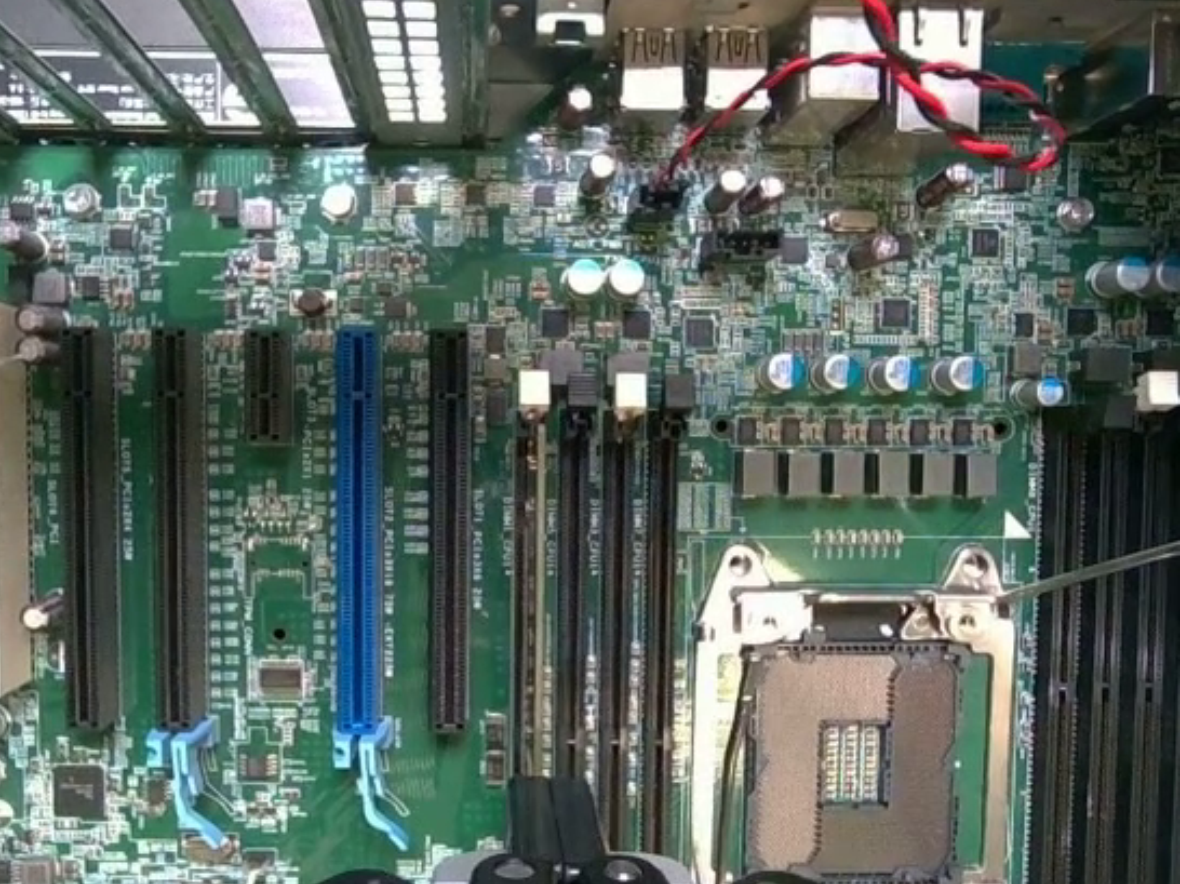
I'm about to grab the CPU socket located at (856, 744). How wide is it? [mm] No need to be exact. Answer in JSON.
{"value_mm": 50}
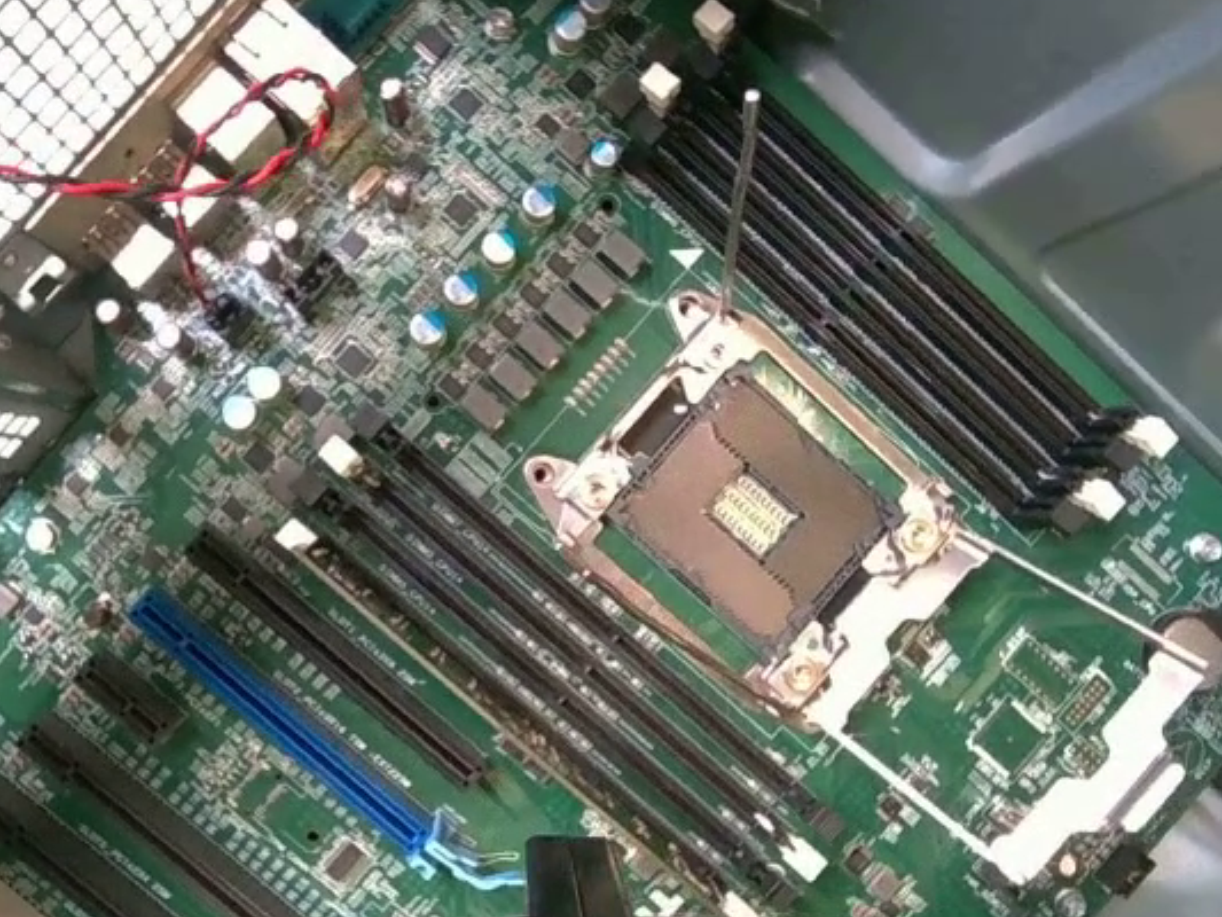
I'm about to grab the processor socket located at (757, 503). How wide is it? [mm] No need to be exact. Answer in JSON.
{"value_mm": 59}
